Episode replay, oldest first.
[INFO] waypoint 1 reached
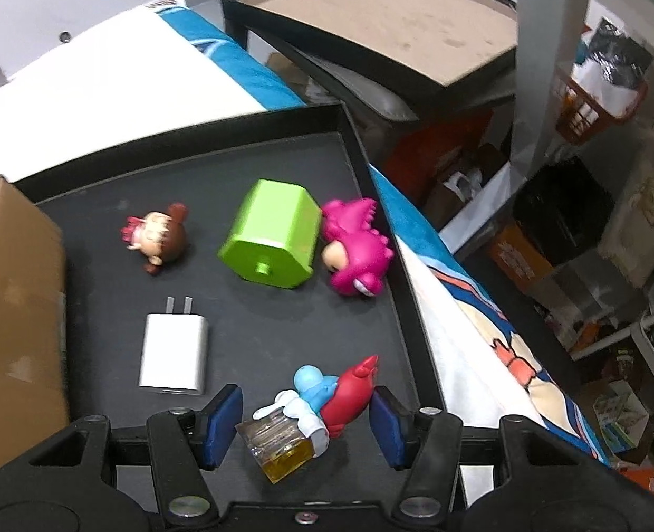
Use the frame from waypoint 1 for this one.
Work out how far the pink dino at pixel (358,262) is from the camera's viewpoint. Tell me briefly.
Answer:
24cm or so.
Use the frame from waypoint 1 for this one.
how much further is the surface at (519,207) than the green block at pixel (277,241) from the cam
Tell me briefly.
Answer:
That's about 36cm.
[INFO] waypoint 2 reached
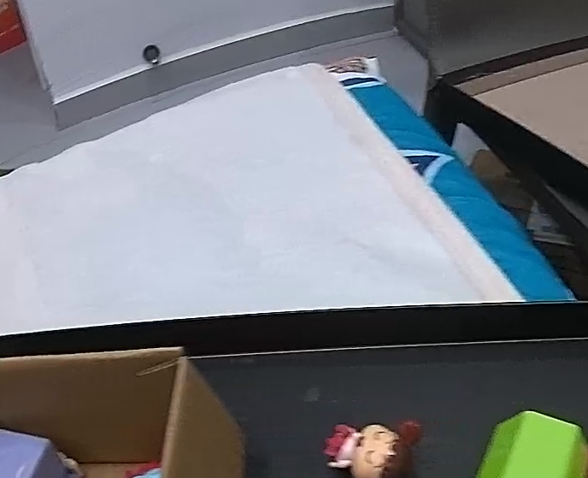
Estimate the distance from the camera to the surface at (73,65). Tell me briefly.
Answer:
About 148cm from the camera.
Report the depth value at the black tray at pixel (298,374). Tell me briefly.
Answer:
Around 38cm.
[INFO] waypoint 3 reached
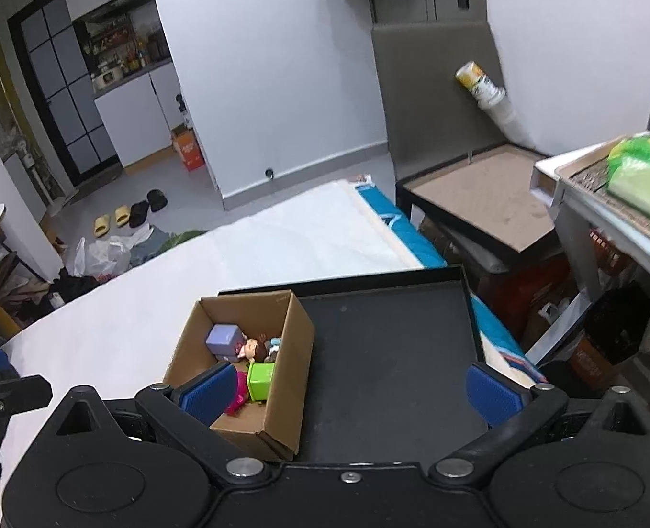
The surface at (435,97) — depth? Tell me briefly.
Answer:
Roughly 83cm.
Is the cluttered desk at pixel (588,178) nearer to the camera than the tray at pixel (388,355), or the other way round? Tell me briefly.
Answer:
The cluttered desk is the nearer one.
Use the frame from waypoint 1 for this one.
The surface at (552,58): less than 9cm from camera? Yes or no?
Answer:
no
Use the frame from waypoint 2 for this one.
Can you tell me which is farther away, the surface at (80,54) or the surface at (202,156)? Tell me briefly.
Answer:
The surface at (80,54).
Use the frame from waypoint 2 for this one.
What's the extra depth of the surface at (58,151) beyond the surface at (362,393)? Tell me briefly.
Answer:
111cm.
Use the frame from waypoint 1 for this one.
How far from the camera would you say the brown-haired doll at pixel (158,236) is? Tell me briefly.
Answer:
24cm or so.
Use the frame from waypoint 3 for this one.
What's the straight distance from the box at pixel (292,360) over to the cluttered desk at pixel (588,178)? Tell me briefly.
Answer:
roughly 41cm
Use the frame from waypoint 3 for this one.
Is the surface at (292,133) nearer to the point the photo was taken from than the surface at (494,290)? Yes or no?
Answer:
no
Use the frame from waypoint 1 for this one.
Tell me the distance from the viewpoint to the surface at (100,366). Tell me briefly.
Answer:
Roughly 23cm from the viewpoint.
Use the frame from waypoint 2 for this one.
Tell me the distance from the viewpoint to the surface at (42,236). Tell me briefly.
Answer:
About 53cm from the camera.
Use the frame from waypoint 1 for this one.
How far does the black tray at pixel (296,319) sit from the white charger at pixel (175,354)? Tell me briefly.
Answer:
8cm
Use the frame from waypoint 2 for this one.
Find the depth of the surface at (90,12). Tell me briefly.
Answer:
142cm or so.
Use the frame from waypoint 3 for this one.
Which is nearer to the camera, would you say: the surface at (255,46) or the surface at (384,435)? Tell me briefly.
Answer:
It's the surface at (384,435).
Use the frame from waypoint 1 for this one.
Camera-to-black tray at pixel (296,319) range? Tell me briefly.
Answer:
It's roughly 25cm from the lens.
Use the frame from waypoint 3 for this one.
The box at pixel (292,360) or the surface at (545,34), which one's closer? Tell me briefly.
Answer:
The box at pixel (292,360) is the nearer one.
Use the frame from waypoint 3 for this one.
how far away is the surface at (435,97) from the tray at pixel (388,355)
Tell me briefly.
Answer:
Straight line: 69cm.
